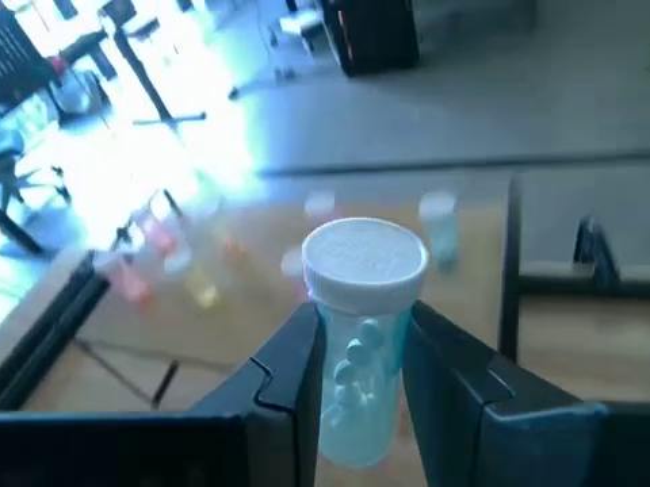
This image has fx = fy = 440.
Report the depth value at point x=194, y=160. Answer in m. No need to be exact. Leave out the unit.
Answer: 2.7
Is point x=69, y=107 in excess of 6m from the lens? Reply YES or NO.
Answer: NO
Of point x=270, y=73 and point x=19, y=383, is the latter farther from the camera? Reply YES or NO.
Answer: NO
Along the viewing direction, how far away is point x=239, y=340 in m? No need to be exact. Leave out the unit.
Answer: 0.4
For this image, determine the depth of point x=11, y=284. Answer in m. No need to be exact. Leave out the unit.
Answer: 2.4
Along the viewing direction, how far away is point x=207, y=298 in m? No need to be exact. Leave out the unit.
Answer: 0.4
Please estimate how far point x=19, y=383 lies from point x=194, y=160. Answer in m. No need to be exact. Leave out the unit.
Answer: 2.3
